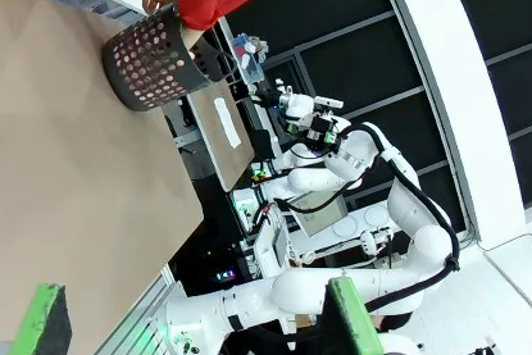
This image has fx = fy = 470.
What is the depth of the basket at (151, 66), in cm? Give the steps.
Physical size: about 18.3 cm
Opposite edges: (134, 24), (176, 97)
Apparent size = sqrt((176 - 134)^2 + (97 - 24)^2) = 84 px
Distance = focal length * physical size / apparent size = 470 * 18.3 / 84 = 102.4 cm
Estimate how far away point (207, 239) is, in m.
2.24
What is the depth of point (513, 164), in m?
4.21
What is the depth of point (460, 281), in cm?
408.8
